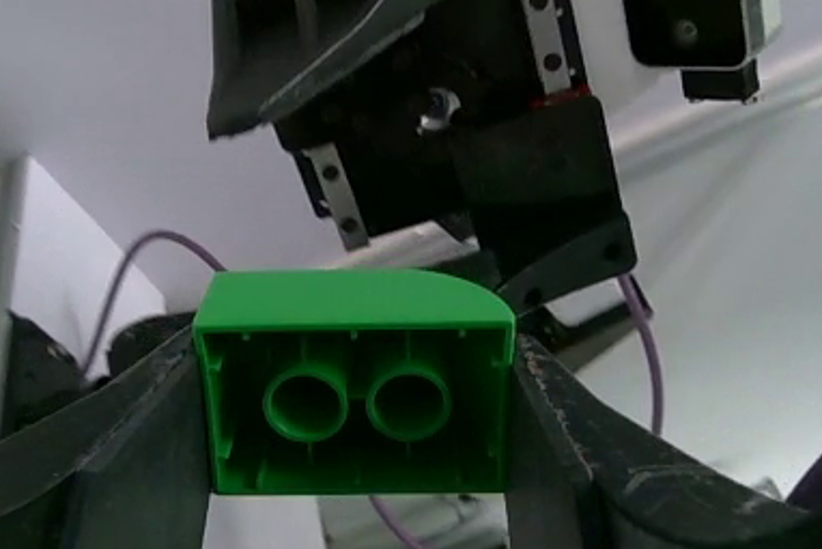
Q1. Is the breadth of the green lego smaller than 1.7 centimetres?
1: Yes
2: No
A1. 2

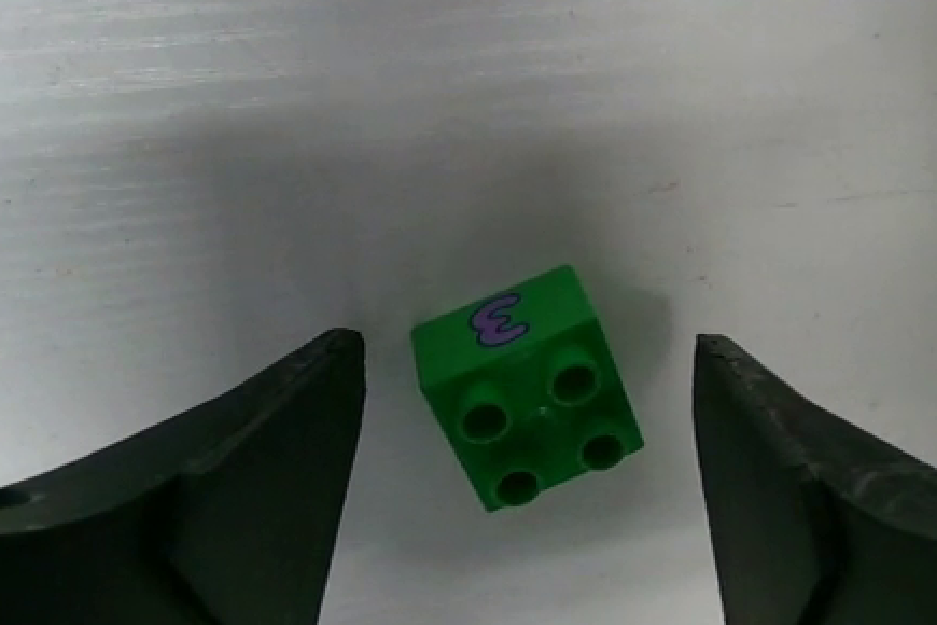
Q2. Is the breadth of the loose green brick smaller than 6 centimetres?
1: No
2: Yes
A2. 2

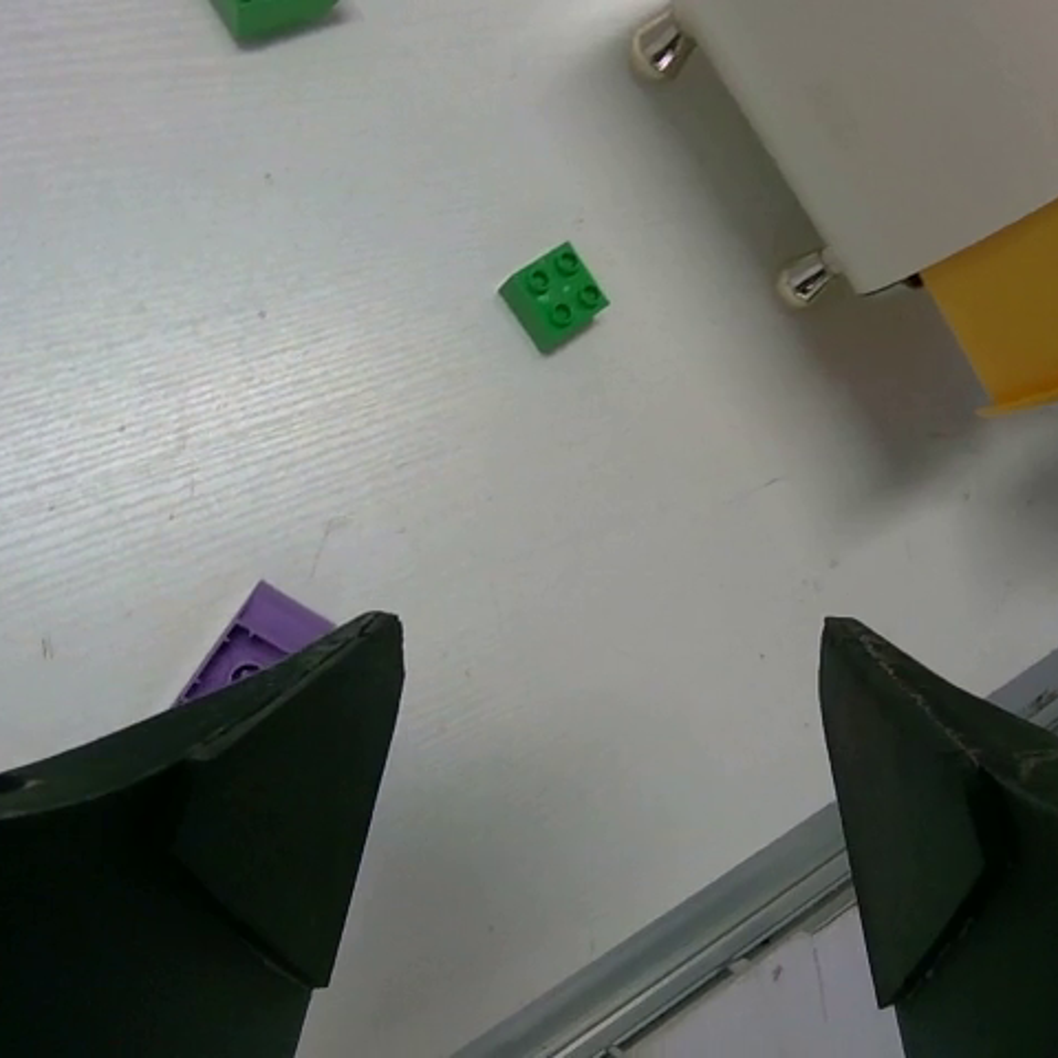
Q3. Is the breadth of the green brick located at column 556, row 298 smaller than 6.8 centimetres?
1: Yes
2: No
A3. 1

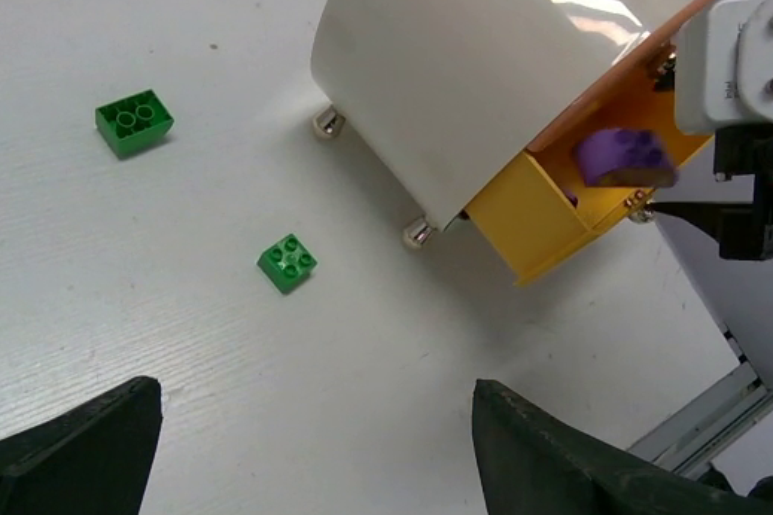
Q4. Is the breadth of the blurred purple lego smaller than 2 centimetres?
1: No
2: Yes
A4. 1

